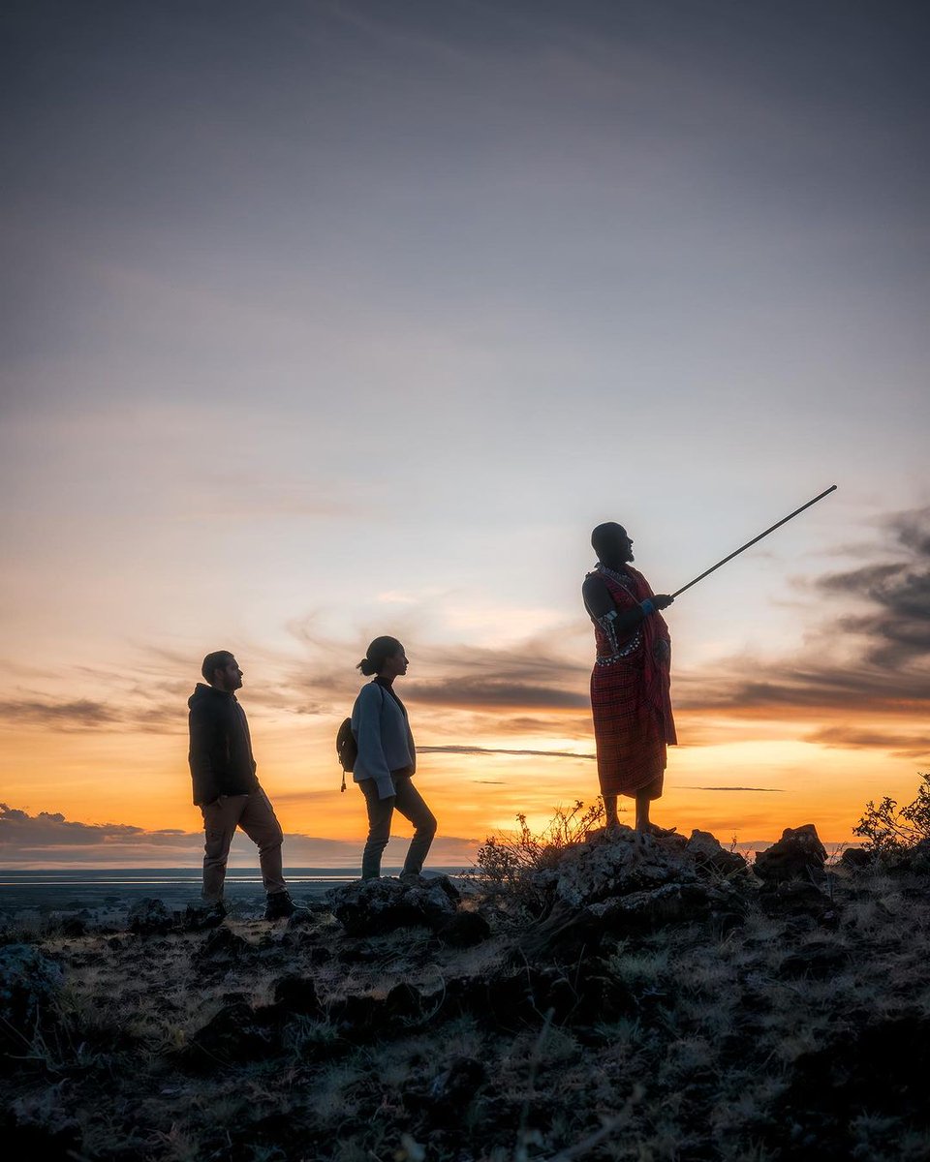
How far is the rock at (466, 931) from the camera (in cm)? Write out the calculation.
Endpoints: (436, 932), (490, 932)
Physical size ≈ 38.2 cm
Apparent size = 490 - 436 = 54 px
Focal length ≈ 980 px
Distance from the camera = focal length × physical size / apparent size = 980 × 38.2 / 54 = 693.3 cm
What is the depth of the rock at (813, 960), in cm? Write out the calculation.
Endpoints: (780, 963), (846, 963)
Physical size ≈ 33.9 cm
Apparent size = 846 - 780 = 66 px
Distance from the camera = focal length × physical size / apparent size = 980 × 33.9 / 66 = 503.4 cm
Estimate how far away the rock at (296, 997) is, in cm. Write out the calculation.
Endpoints: (273, 998), (318, 998)
Physical size ≈ 25.0 cm
Apparent size = 318 - 273 = 45 px
Distance from the camera = focal length × physical size / apparent size = 980 × 25.0 / 45 = 544.4 cm
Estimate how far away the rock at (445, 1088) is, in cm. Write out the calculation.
Endpoints: (405, 1108), (485, 1066)
Physical size ≈ 37.4 cm
Apparent size = √((485 - 405)² + (1108 - 1066)²) = 90 px
Distance from the camera = focal length × physical size / apparent size = 980 × 37.4 / 90 = 407.2 cm
